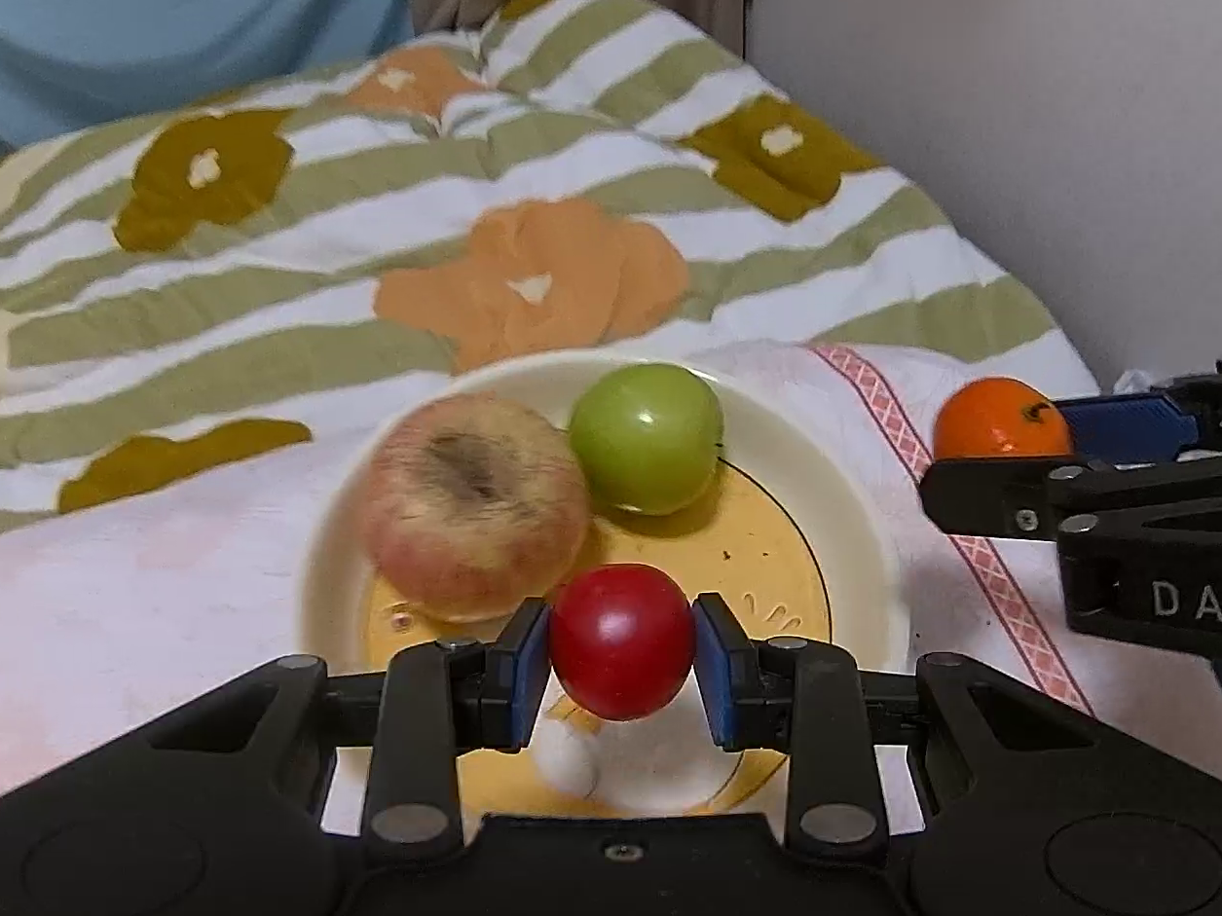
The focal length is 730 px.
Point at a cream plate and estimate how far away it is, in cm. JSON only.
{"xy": [841, 486], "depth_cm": 25.0}
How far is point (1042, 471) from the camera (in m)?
0.132
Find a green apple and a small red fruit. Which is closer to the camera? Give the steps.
Green apple: pixel (647, 437), depth: about 24.1 cm
Small red fruit: pixel (622, 641), depth: about 13.7 cm
Comparison: 13.7 < 24.1
Closer to the camera: small red fruit
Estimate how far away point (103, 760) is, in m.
0.061
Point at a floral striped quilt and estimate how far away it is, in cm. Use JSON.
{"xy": [442, 203], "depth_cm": 69.2}
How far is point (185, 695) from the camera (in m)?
0.221
